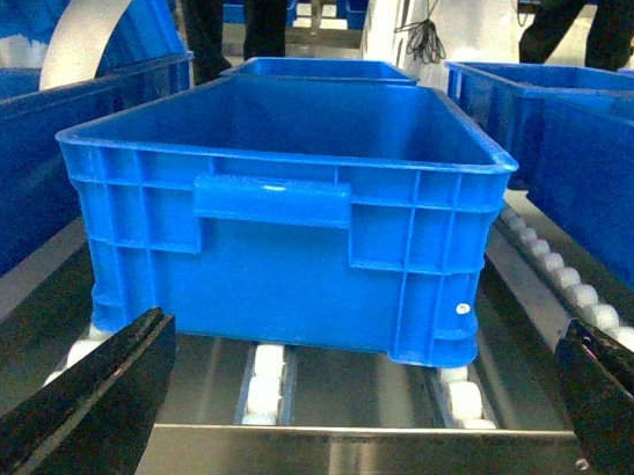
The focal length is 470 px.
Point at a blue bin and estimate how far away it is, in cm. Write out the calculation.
Position in the image: (288, 226)
Edges: (68, 177), (491, 226)
Size in the image = sqrt((491 - 68)**2 + (226 - 177)**2) = 426 px
Real size ~ 29.3 cm
Depth = focal length * real size / size in the image = 470 * 29.3 / 426 = 32.3 cm
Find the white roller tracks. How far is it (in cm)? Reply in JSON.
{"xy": [266, 389], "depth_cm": 33.1}
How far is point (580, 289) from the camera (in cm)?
49.7
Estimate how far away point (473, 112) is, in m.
0.94
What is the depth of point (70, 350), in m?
0.36
